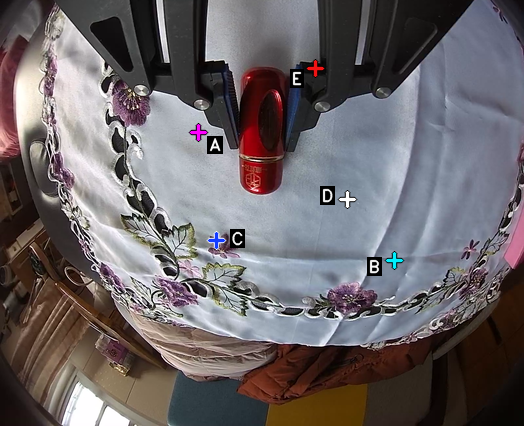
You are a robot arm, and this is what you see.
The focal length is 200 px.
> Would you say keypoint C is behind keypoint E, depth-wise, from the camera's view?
yep
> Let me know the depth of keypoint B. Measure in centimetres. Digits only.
14.9
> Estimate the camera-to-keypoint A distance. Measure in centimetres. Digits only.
12.6
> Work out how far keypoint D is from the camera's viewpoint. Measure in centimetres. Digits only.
13.3
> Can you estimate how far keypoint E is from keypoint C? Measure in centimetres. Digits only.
14.7
